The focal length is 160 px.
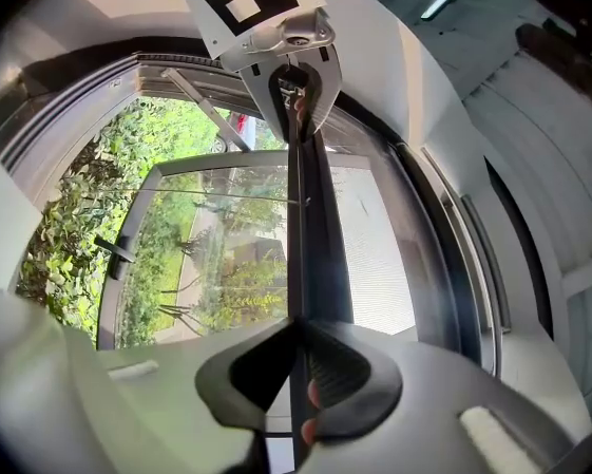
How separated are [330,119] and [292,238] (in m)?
0.400

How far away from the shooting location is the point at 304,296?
112 millimetres

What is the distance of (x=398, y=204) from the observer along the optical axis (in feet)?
1.276

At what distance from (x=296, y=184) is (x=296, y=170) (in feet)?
0.056

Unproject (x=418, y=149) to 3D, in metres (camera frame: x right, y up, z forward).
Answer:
(0.434, 0.317, 0.445)

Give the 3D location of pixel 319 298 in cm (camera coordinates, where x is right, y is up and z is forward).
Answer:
(1.7, -4.4, 11.1)

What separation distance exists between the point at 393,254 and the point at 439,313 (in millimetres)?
172

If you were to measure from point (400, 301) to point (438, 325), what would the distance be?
101 mm

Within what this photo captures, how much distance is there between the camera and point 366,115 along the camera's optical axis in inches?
14.19

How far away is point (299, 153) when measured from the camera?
159mm

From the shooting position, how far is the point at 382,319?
29.5cm

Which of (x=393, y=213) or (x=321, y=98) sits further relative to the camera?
(x=393, y=213)

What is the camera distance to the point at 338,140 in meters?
0.429

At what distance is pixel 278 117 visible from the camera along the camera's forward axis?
158 millimetres

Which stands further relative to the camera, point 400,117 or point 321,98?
point 400,117

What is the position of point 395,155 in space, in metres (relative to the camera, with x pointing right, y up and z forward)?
(0.308, 0.256, 0.420)

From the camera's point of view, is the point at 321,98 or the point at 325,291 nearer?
the point at 325,291

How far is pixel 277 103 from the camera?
0.480ft

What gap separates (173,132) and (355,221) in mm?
942

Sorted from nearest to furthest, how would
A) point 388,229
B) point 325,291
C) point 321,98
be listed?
point 325,291 < point 321,98 < point 388,229

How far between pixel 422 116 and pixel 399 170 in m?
0.197

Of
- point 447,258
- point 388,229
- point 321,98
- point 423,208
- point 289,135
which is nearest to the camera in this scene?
point 321,98

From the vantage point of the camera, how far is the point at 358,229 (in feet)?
1.271
